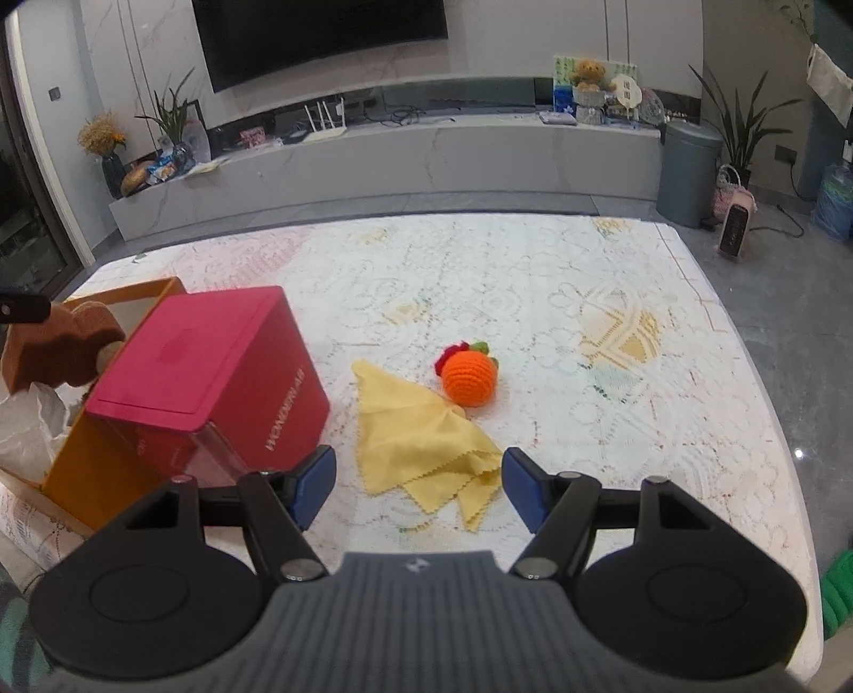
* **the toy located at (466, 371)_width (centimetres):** 4.4
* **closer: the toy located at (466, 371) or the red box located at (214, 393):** red box
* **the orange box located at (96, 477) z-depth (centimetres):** 18.8
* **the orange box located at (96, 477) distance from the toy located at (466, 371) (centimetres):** 26.8
